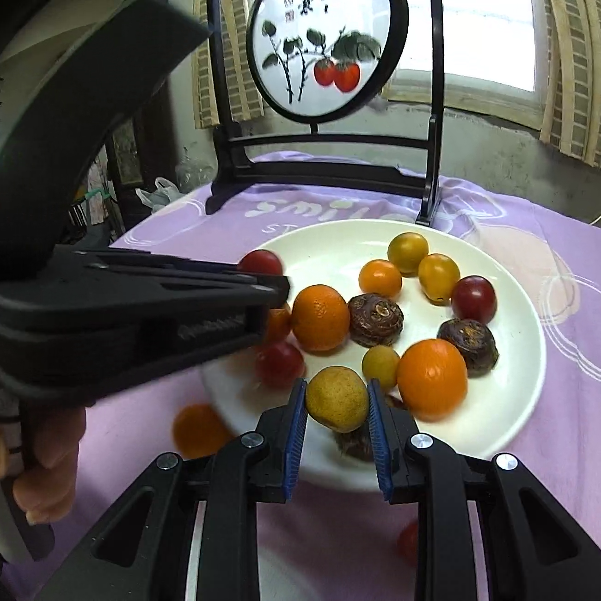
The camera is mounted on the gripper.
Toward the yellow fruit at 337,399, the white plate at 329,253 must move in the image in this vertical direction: down.
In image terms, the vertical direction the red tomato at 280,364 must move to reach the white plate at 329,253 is up.
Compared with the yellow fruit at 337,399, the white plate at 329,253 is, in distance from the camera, farther.
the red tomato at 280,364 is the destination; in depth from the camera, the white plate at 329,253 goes closer
